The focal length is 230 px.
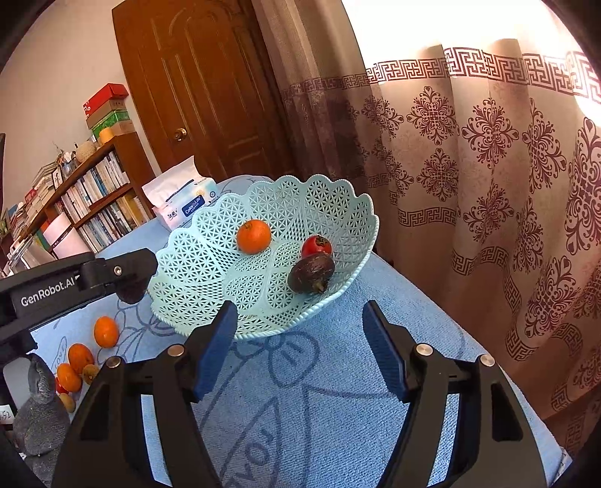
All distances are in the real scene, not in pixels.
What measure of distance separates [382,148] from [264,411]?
0.863m

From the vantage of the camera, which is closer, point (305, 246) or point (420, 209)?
point (305, 246)

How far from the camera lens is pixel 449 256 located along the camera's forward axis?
0.619 metres

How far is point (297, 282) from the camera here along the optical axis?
17.9 centimetres

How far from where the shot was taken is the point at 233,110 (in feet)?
3.462

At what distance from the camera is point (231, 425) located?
0.117m

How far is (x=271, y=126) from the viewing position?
1.143 m

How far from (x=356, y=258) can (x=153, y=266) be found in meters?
0.149

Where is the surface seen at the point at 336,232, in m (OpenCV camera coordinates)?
(0.038, -0.014, 0.230)

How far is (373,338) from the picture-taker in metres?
0.092

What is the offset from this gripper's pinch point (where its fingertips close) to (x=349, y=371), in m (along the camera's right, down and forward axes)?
(0.032, 0.045, 0.003)

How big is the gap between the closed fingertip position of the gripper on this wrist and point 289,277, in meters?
0.060

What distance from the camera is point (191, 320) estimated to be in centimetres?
16.7

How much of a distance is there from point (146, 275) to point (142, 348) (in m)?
0.132

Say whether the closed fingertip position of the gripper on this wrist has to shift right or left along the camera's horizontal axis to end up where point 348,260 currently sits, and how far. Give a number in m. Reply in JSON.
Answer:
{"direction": "right", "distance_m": 0.041}

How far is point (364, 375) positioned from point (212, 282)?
17.7cm

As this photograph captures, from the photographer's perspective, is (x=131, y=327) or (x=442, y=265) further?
(x=442, y=265)

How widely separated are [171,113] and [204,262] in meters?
1.194

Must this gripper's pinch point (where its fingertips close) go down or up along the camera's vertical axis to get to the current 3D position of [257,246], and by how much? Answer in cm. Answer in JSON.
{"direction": "up", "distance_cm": 3.6}

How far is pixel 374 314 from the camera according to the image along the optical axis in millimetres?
93

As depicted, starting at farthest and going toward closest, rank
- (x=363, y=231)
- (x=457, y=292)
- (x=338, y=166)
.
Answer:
(x=338, y=166)
(x=457, y=292)
(x=363, y=231)

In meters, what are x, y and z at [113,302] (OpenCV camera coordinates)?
(-0.285, 0.088, 0.264)

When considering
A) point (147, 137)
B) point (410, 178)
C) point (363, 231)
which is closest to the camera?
point (363, 231)

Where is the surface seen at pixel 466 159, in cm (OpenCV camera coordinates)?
(28.4, -14.7, 29.4)

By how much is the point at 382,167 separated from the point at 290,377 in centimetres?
83.2

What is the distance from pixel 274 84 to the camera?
1015 millimetres

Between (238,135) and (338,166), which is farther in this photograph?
(238,135)
